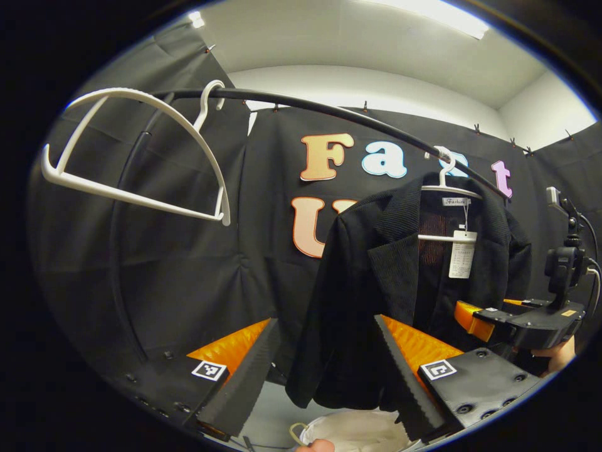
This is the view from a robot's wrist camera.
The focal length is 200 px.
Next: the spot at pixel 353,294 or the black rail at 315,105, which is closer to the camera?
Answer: the black rail at 315,105
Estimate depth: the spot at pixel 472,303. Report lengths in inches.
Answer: 8.1 in
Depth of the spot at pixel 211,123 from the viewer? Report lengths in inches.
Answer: 29.3 in
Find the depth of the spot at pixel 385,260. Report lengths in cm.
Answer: 25.4 cm
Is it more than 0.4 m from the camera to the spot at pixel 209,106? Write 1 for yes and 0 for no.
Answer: 1
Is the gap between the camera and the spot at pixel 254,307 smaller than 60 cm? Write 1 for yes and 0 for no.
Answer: 0
